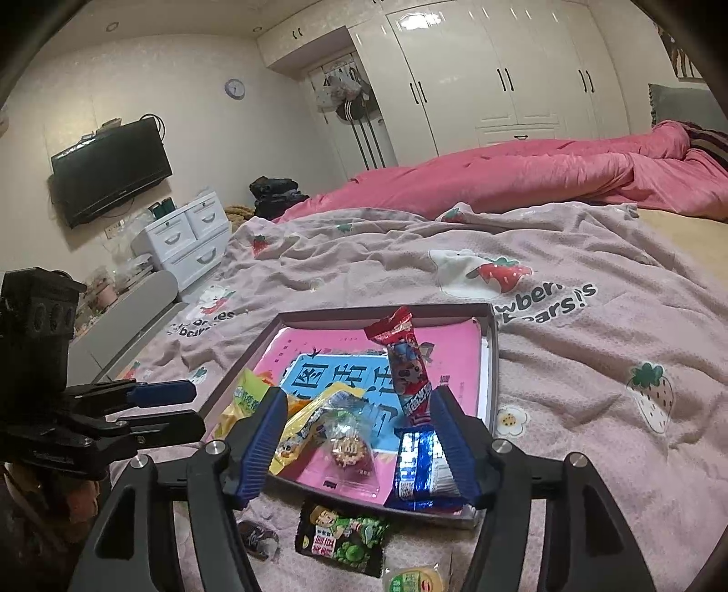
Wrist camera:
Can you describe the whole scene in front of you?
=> I'm looking across a bed with a strawberry-patterned cover, where several wrapped snacks lie in and around a shallow box with a pink and blue bottom. Behind it is a bright pink blanket, with tall pale cabinets along the back wall. A dark TV and a small round clock hang on the wall to the left, near a white set of drawers.
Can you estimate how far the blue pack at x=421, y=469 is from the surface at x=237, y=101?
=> 2.84 meters
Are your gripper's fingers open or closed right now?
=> Open
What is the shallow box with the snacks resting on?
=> The strawberry-patterned bed cover
